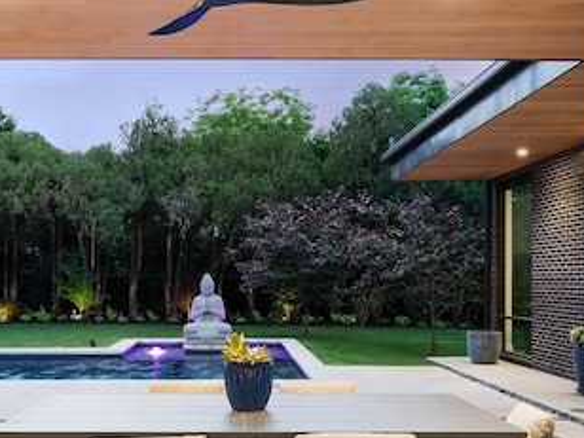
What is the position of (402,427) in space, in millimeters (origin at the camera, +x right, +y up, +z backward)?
(427, -811, -2965)

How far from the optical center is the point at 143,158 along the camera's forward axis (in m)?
22.3

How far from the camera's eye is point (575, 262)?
413 inches

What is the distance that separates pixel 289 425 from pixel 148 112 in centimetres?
2140

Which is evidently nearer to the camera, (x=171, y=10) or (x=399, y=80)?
(x=171, y=10)

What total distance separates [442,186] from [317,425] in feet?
70.7

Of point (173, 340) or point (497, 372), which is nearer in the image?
point (497, 372)

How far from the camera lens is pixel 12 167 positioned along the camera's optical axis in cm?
2050

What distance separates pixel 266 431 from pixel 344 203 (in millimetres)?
14393

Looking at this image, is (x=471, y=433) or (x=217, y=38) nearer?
(x=471, y=433)

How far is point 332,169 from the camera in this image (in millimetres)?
24184

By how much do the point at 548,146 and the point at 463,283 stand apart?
4.15 meters

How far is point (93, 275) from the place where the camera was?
841 inches

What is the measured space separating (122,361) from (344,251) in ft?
18.3

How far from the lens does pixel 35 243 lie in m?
22.4

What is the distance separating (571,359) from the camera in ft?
33.7

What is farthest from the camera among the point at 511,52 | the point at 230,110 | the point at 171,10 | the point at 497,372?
the point at 230,110

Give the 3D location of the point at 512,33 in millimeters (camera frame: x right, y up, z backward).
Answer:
(1510, 1275, -5619)

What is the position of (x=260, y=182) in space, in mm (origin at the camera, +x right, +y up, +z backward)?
(-916, 999, -21675)

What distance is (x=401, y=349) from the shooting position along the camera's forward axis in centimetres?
1427

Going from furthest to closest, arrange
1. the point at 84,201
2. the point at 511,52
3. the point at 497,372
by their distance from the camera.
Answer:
the point at 84,201, the point at 497,372, the point at 511,52

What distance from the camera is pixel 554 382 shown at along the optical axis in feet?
32.4

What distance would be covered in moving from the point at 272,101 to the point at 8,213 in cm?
1491
